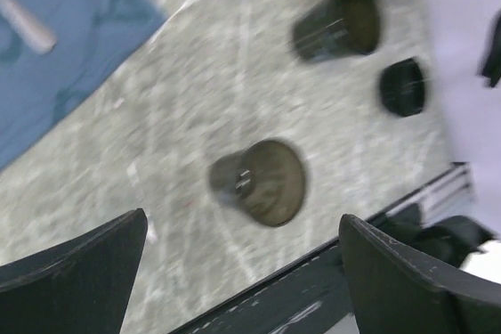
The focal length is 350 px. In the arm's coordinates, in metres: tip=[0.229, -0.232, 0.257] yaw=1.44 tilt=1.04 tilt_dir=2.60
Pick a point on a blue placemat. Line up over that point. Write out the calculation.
Blue placemat: pixel (101, 17)
Spot straight below the gripper: (114, 198)
Offset right in the picture ~ -0.019 m
Offset up in the picture ~ 0.179 m
Picture right, in the arm's axes = (cos(yaw), sin(yaw)) = (cos(1.44), sin(1.44)) = (0.130, 0.991)
Picture up, in the arm's axes = (-sin(yaw), cos(yaw)) = (-0.991, 0.130)
Move = offset right * picture right + offset up * picture up = -0.019 * (0.130, 0.991) + 0.179 * (-0.991, 0.130) = (-0.180, 0.004) m
New position = tip + move = (0.229, -0.232) + (-0.180, 0.004) = (0.049, -0.228) m
Distance to move = sqrt((-0.180)**2 + 0.004**2) = 0.180 m
Already lined up (within 0.02 m)? 0.180 >= 0.02, so no
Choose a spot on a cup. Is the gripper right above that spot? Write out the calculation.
Cup: pixel (342, 28)
Spot straight below the gripper: (114, 198)
Offset right in the picture ~ 0.211 m
Offset up in the picture ~ 0.190 m
Picture right, in the arm's axes = (cos(yaw), sin(yaw)) = (cos(1.44), sin(1.44)) = (0.130, 0.991)
Picture up, in the arm's axes = (-sin(yaw), cos(yaw)) = (-0.991, 0.130)
Move = offset right * picture right + offset up * picture up = 0.211 * (0.130, 0.991) + 0.190 * (-0.991, 0.130) = (-0.161, 0.234) m
New position = tip + move = (0.229, -0.232) + (-0.161, 0.234) = (0.068, 0.002) m
Distance to move = sqrt((-0.161)**2 + 0.234**2) = 0.284 m
Lined up (within 0.02 m)? 0.284 >= 0.02, so no
